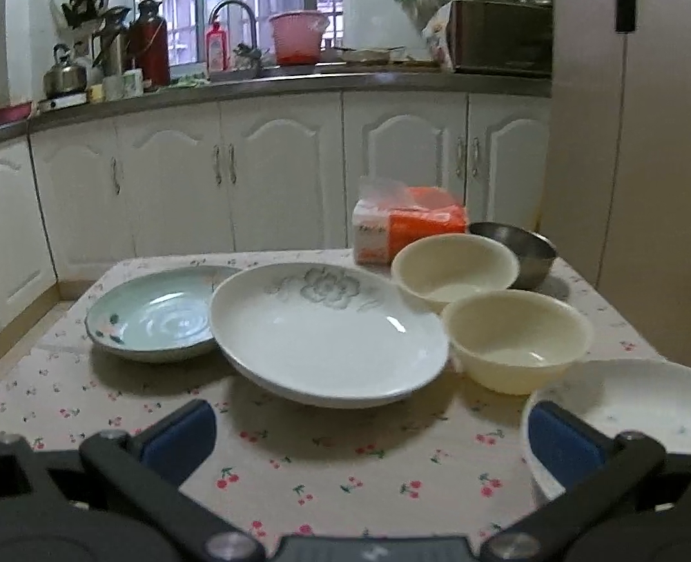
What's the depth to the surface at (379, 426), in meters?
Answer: About 0.276 meters
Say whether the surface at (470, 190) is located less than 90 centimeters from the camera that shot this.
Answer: No
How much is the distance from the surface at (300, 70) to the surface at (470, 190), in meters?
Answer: About 0.754 meters
